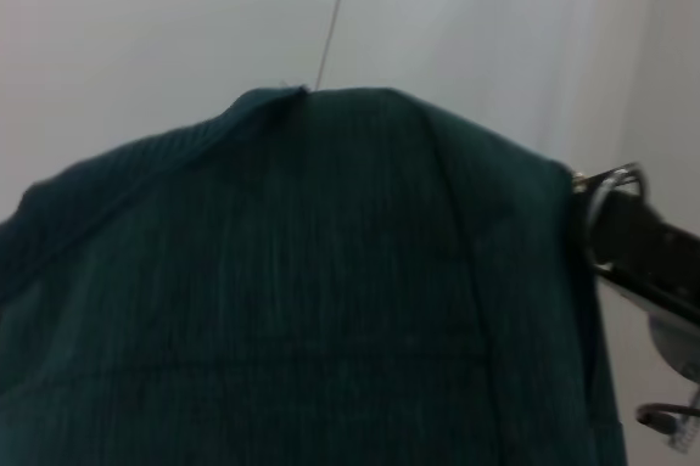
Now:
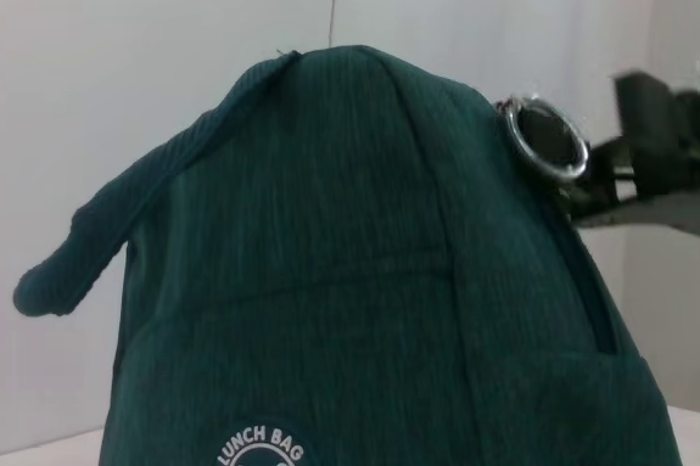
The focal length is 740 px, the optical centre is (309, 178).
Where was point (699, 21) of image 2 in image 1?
[664, 141]
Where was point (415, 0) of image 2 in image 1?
[398, 81]
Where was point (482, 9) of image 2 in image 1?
[460, 98]
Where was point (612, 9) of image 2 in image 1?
[584, 117]
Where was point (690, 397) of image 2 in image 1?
out of view
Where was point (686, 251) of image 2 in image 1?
[628, 359]
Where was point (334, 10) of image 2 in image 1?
[321, 78]
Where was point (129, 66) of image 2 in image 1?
[121, 100]
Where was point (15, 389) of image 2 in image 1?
out of view
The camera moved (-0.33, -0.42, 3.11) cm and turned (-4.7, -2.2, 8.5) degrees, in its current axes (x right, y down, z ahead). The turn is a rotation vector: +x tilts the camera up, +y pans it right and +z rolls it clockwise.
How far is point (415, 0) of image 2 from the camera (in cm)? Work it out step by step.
In image 1: (398, 81)
Lens distortion: small
With the camera's turn undone = (398, 81) rotated by (4.7, 2.2, -8.5) degrees = (408, 3)
Disparity in x = 408 - 415 = -7 px, too small to triangulate
Estimated depth ≈ 78.8 cm
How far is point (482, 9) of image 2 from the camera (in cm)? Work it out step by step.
In image 1: (460, 98)
Lens distortion: small
With the camera's turn undone = (460, 98) rotated by (4.7, 2.2, -8.5) degrees = (474, 11)
Disparity in x = 474 - 482 = -8 px, too small to triangulate
Estimated depth ≈ 91.1 cm
